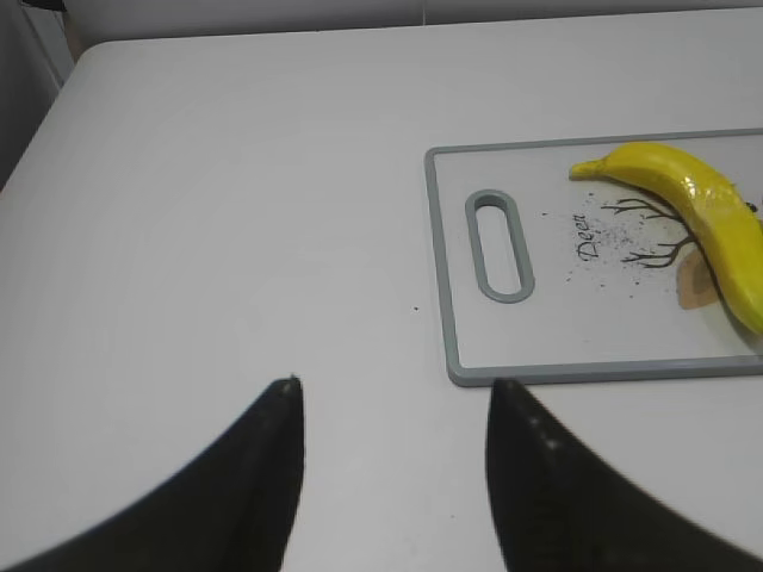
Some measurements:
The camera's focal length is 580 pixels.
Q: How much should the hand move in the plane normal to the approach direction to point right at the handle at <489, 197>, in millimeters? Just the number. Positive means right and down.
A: 79, 38
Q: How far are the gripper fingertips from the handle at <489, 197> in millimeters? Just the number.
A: 369
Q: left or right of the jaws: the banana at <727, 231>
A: right
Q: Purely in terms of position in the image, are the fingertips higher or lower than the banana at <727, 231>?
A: lower
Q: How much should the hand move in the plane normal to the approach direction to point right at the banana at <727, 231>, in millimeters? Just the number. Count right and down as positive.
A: 226, 43
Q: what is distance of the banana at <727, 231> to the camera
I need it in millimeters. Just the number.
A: 396
